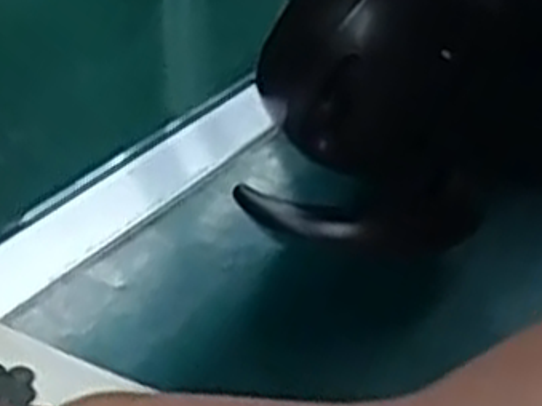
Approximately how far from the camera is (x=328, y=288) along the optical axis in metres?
0.555

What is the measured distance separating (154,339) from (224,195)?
10.9 centimetres

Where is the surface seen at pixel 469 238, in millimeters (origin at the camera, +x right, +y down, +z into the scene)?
(91, 16, 574)

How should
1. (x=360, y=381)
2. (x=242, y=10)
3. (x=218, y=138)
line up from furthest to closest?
(x=242, y=10), (x=218, y=138), (x=360, y=381)

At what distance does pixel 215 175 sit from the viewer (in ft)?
1.919

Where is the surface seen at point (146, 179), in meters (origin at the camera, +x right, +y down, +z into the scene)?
(-0.062, -0.011, 0.600)

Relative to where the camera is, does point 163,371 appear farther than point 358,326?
No

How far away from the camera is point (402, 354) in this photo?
1.786 ft

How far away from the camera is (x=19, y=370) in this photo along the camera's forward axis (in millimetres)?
457

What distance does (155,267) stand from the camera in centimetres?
53.4

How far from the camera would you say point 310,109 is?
51.8cm

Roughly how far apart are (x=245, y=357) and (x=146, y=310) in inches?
1.82

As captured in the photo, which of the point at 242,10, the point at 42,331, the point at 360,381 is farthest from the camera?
the point at 242,10

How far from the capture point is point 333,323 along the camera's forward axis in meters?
0.547

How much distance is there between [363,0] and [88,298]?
6.81 inches

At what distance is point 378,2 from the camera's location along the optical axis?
52.4 cm

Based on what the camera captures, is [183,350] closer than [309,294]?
Yes

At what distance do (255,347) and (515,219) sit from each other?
0.147m

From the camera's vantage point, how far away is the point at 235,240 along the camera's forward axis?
566 mm

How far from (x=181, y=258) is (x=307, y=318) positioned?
6.2 centimetres

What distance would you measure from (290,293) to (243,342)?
0.040 meters

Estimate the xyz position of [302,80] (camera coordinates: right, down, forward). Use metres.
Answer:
(0.014, -0.055, 0.546)

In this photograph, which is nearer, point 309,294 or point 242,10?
point 309,294
